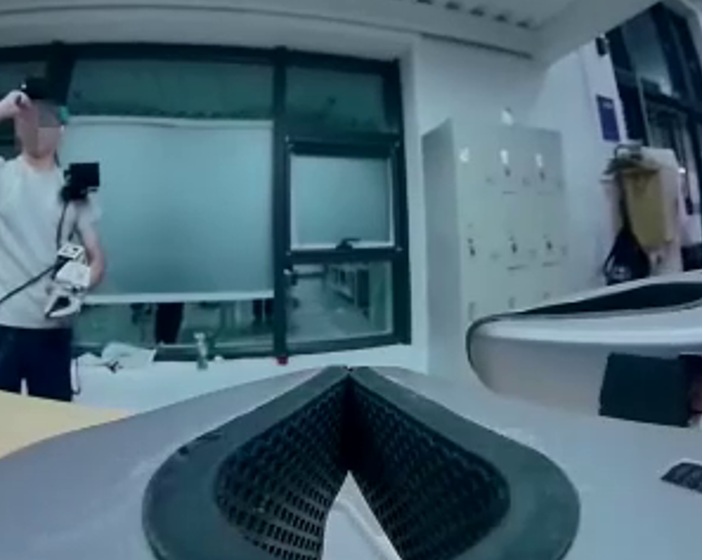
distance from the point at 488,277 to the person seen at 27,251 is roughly 2.10 m
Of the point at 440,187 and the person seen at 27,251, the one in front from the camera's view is the person seen at 27,251.
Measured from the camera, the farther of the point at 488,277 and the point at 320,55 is the point at 320,55.
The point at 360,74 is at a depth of 2.46 m.
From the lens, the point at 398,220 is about 2.59 m away.
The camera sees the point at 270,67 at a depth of 2.27 m.
